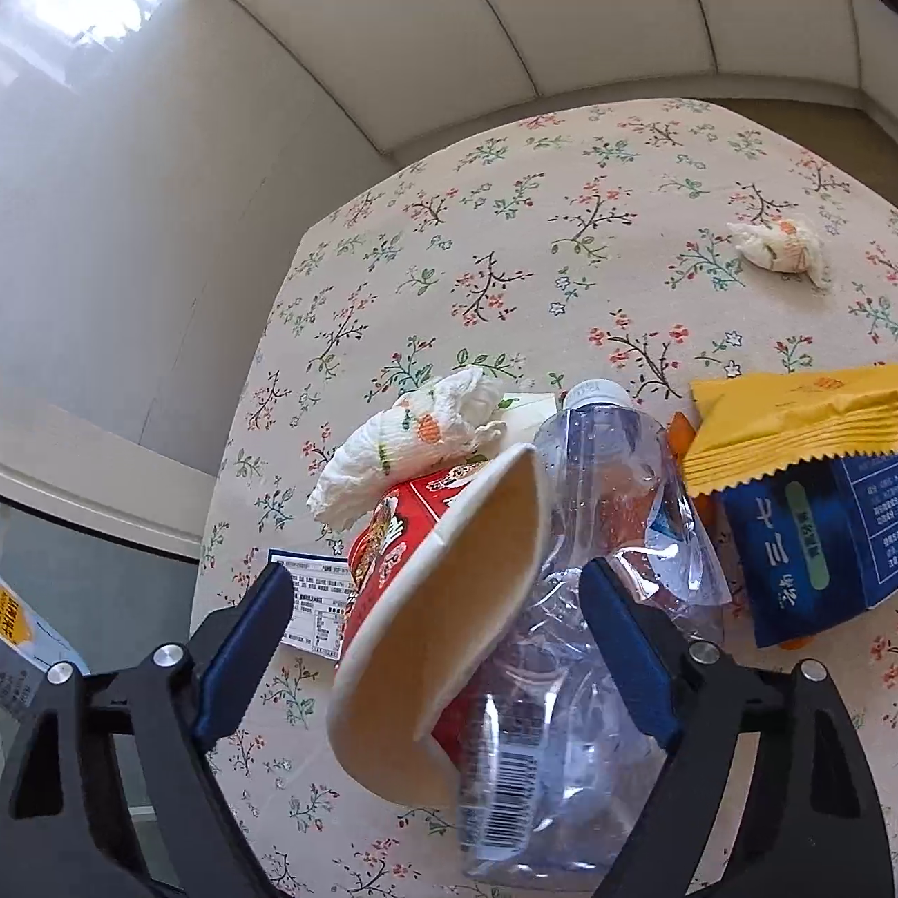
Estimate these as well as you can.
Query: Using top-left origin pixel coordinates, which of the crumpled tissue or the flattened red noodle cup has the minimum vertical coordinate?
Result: the crumpled tissue
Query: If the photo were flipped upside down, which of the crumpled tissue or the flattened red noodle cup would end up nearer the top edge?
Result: the flattened red noodle cup
